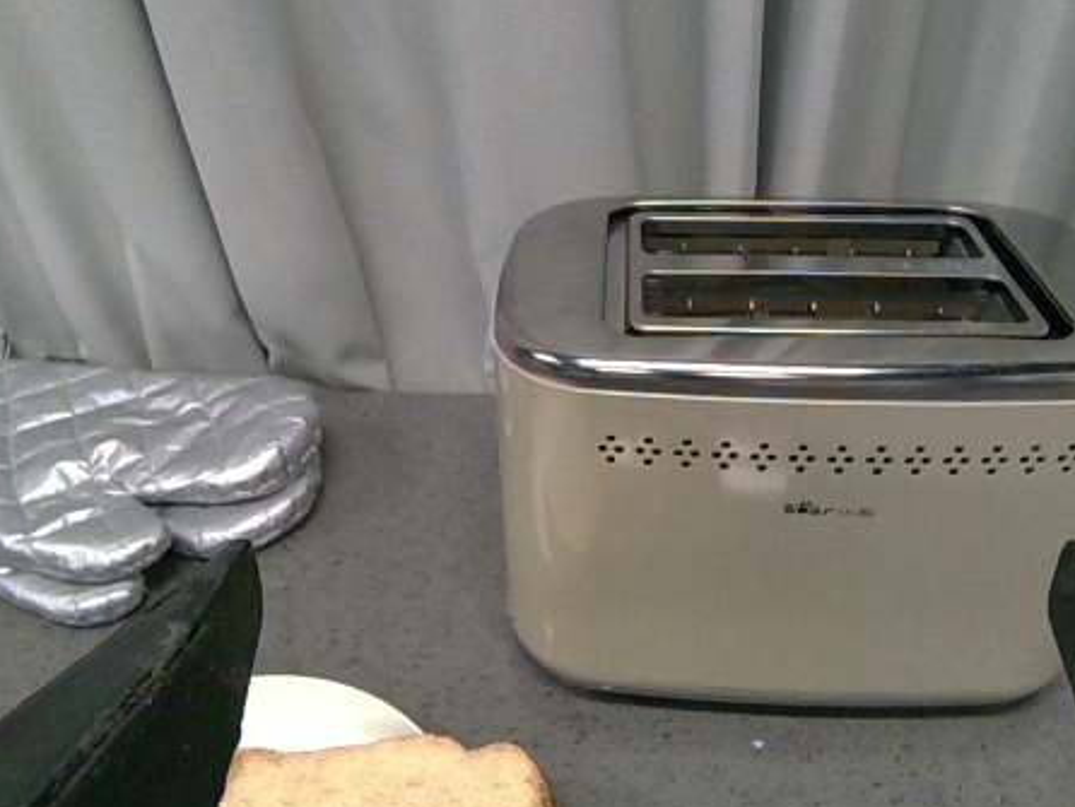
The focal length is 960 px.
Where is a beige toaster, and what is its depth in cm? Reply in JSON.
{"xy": [811, 437], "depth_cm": 32.8}
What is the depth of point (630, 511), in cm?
35.3
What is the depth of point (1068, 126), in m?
0.55
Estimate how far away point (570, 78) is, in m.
0.52
